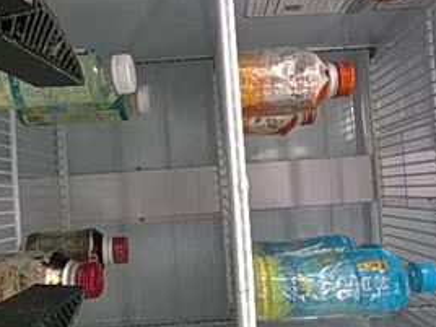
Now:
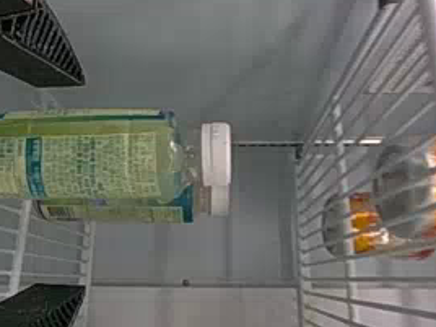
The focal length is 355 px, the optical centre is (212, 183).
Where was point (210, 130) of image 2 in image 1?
[116, 60]
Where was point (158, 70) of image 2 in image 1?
[89, 11]
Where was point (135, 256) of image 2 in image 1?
[99, 152]
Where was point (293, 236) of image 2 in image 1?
[214, 129]
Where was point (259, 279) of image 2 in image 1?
[192, 162]
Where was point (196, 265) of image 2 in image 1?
[144, 156]
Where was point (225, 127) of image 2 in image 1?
[125, 57]
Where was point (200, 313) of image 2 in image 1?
[150, 187]
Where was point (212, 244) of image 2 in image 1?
[155, 139]
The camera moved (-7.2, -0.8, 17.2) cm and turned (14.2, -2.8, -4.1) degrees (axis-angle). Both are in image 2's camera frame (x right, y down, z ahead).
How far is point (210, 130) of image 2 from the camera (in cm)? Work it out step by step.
Match in image 1: (116, 60)
Lens distortion: small
With the camera's turn undone = (116, 60) rotated by (-14.2, 2.8, 4.1) degrees = (144, 148)
Disparity in x = 144 - 210 = -66 px
Pixels from centre = 144 - 212 = -68 px
Depth = (focal length × move right - pixels from centre × move ahead) / disparity = (355 × (-7.2) - (-68) × 17.2) / (-66) = (-2556 - (-1169.6)) / (-66) = -1386.4 / (-66) = 21.0 cm
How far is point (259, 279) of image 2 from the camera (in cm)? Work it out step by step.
Match in image 1: (192, 162)
Lens distortion: small
With the camera's turn undone = (192, 162) rotated by (-14.2, 2.8, 4.1) degrees = (208, 250)
Disparity in x = 208 - 259 = -51 px
Pixels from centre = 208 - 212 = -4 px
Depth = (focal length × move right - pixels from centre × move ahead) / disparity = (355 × (-7.2) - (-4) × 17.2) / (-51) = (-2556 - (-68.8)) / (-51) = -2487.2 / (-51) = 48.8 cm
